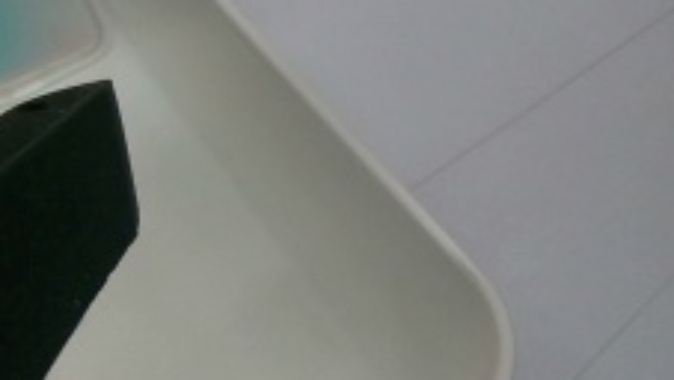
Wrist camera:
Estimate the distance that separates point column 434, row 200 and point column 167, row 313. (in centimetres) Approximately 10.7 centimetres.
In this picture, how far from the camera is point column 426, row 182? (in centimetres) The depth is 26.0 centimetres.
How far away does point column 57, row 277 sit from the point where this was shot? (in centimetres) 7.8 centimetres, roughly.
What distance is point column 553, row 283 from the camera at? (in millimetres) Depth: 237 millimetres.
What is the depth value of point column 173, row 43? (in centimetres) Approximately 22.8 centimetres.
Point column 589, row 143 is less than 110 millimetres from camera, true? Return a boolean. False
